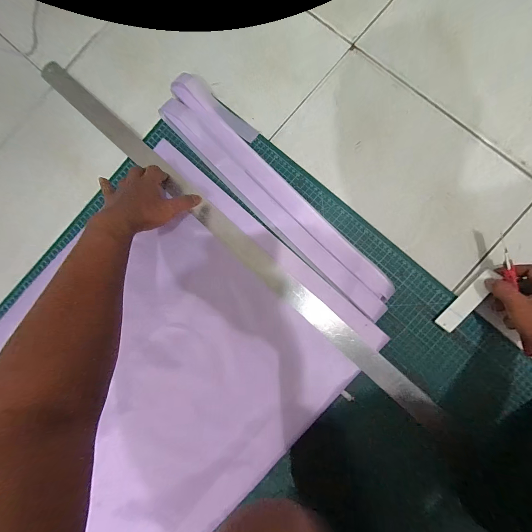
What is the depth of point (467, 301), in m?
0.390
